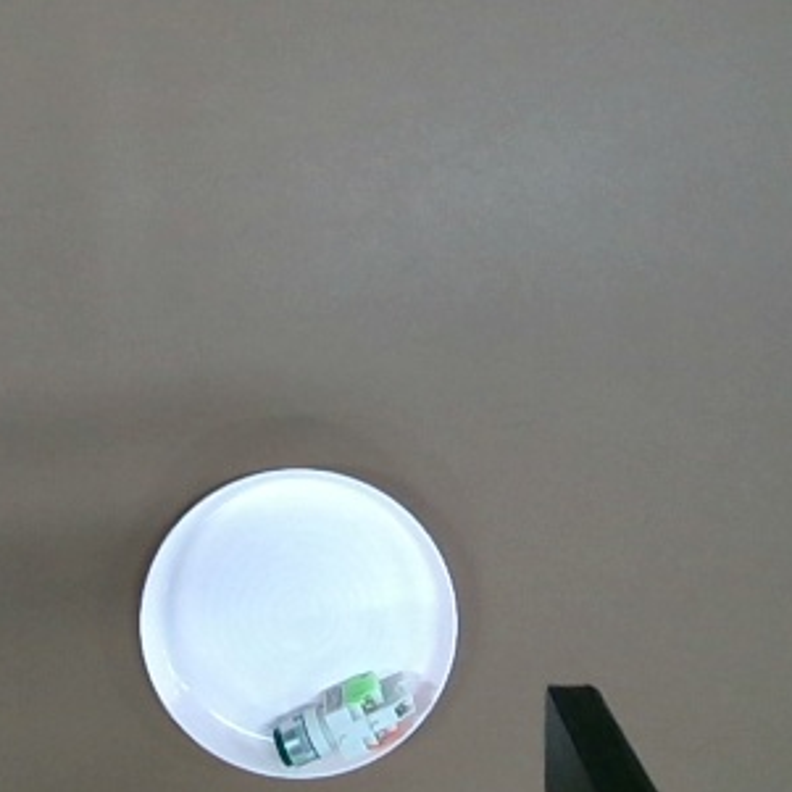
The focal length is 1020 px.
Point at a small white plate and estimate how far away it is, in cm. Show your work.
Position in the image: (298, 582)
Opposite edges: (189, 734), (408, 514)
Size in pixels = sqrt((408 - 189)**2 + (734 - 514)**2) = 310 px
True size ~ 18.2 cm
Depth = focal length * true size / size in pixels = 1020 * 18.2 / 310 = 59.9 cm
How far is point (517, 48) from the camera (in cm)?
58.6
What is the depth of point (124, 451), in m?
0.601
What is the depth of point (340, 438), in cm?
60.1
